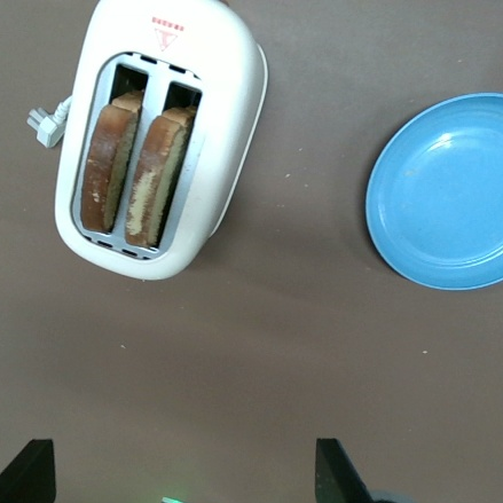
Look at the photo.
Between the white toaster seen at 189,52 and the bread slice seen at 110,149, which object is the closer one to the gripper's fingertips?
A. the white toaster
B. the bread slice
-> B
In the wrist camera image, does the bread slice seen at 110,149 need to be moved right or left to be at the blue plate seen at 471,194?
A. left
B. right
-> B
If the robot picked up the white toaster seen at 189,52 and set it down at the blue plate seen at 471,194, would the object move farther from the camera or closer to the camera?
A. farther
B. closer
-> A
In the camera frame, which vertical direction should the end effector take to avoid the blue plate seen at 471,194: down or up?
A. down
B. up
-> A
